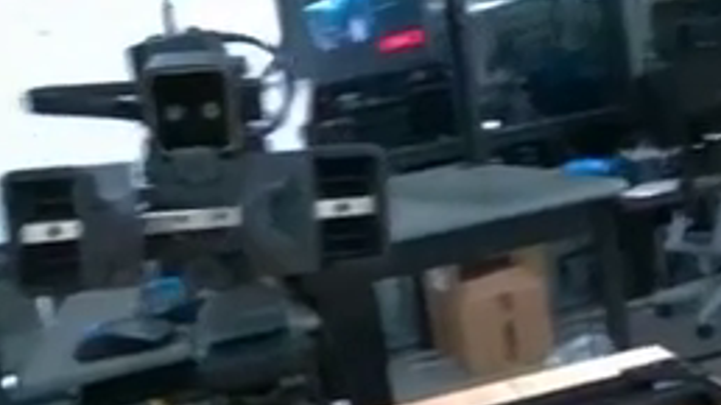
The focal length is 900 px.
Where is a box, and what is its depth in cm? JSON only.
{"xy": [487, 300], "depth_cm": 339.9}
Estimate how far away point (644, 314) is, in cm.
364.2
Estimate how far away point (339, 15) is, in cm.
126.2
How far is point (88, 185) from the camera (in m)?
0.446
